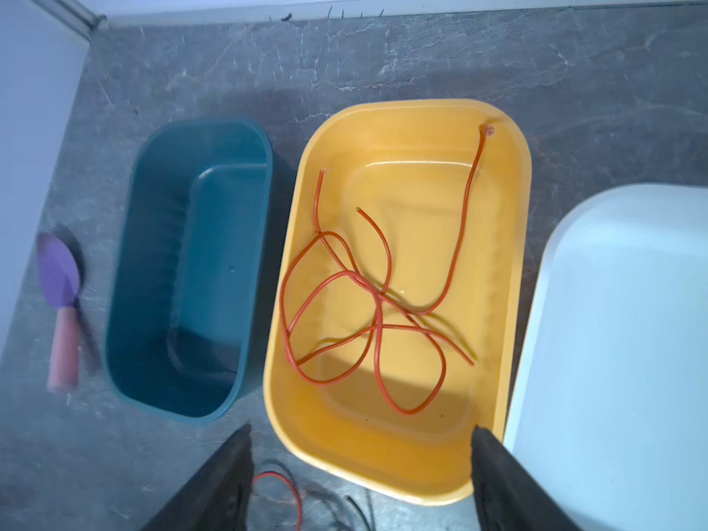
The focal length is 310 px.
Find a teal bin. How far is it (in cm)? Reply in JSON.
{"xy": [212, 186], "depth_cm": 35.3}
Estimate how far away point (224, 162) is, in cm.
34.2
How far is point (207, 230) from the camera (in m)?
0.349
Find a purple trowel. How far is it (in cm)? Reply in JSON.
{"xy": [56, 265], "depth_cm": 42.3}
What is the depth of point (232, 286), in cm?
33.0
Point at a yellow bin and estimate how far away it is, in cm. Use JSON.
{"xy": [394, 154], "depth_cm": 27.5}
